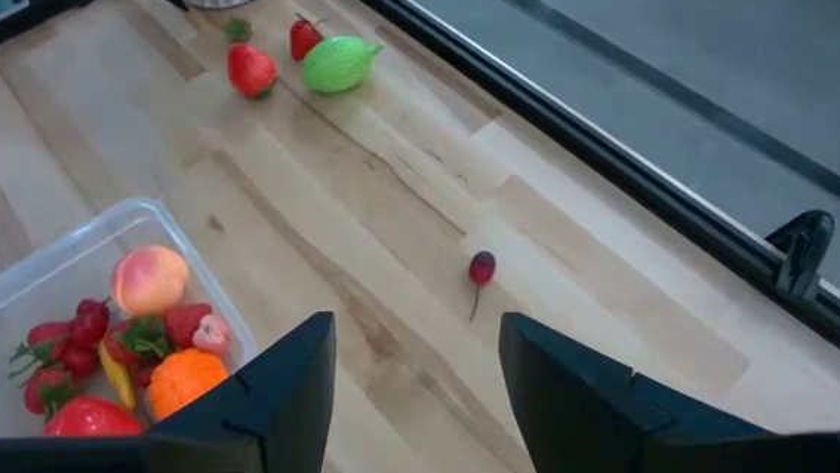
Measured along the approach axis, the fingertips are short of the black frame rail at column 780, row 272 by 0.222 meters.
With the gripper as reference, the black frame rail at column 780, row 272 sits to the right.
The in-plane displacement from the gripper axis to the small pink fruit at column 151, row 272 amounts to 0.177 meters left and 0.079 meters down.
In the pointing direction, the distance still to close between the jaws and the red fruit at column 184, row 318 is 0.206 meters.
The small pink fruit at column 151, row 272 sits 0.293 meters from the gripper's fingertips.
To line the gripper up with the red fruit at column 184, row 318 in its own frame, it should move 0.153 meters left and 0.108 meters down.
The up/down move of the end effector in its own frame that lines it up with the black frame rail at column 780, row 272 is 0.080 meters down.
